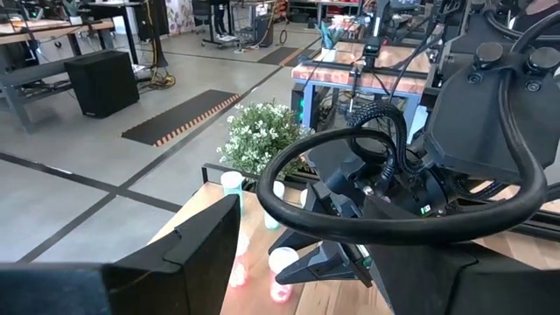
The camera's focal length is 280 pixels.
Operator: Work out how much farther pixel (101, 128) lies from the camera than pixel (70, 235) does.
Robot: 1.13 m.
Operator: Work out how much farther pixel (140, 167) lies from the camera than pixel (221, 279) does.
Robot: 2.10 m.
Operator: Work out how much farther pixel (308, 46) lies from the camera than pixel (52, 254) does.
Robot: 3.79 m.
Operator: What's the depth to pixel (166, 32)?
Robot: 5.50 m.
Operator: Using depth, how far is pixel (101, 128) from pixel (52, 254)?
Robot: 1.57 m.
